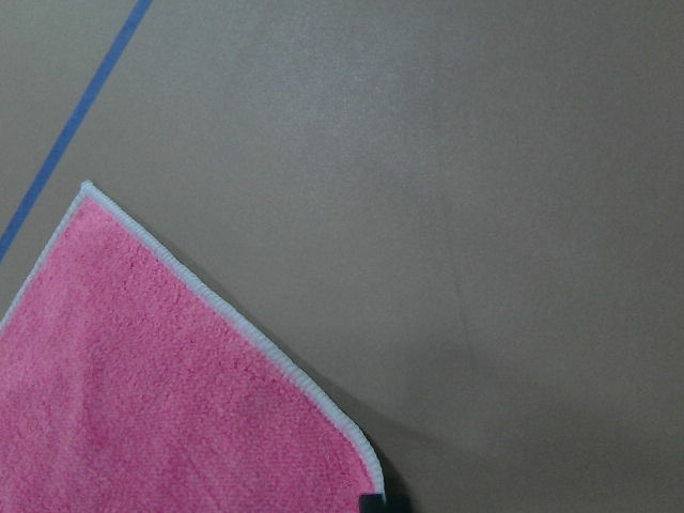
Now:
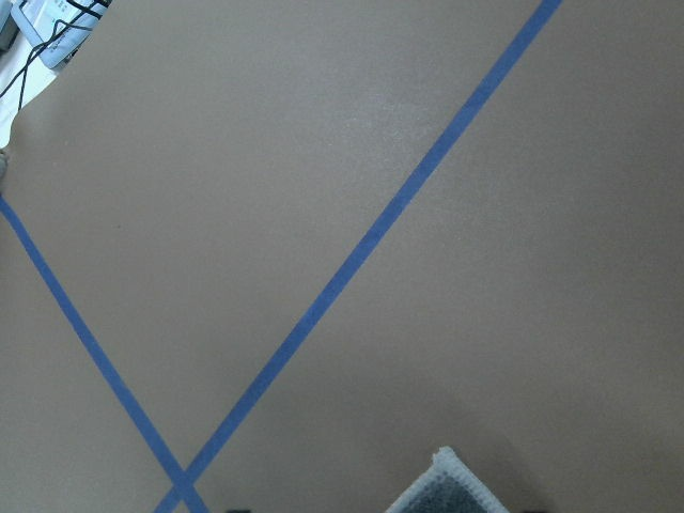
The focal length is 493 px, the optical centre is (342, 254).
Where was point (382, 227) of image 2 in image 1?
[140, 16]
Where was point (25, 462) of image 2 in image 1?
out of view
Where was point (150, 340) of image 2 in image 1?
out of view
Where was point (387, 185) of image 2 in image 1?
out of view
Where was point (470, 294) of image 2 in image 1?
[214, 62]
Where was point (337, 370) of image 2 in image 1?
[101, 162]
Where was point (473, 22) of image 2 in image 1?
out of view
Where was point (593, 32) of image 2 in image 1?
out of view
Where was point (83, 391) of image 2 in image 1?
out of view
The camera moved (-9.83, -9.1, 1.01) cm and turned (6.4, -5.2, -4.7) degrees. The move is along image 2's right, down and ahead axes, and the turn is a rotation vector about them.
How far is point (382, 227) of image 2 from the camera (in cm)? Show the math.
Same point in image 1: (140, 16)
Lens distortion: small
With the camera's turn undone = (140, 16) rotated by (-6.4, 5.2, 4.7) degrees = (215, 74)
Disparity in x = 215 - 382 = -167 px
Pixels from centre = 215 - 342 = -127 px
Depth = (focal length * move right - pixels from centre * move ahead) / disparity = (493 * (-9.83) - (-127) * 1.01) / (-167) = (-4846.19 - (-128.27)) / (-167) = -4717.92 / (-167) = 28.3 cm
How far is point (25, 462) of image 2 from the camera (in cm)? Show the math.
Same point in image 1: out of view, so can't triangulate
Estimated depth: about 35.4 cm
